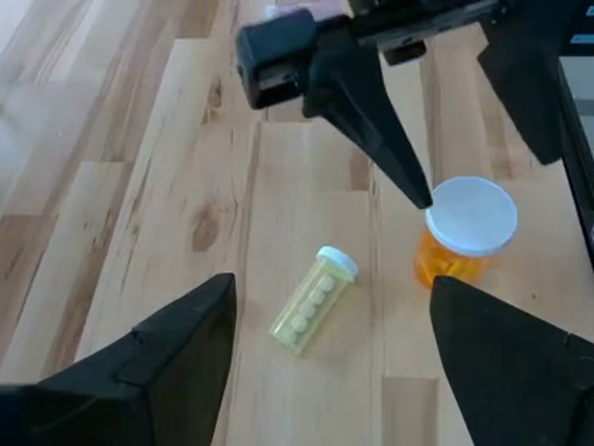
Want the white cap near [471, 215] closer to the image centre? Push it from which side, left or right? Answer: Right
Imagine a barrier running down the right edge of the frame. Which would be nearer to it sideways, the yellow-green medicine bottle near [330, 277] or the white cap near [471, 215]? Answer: The white cap
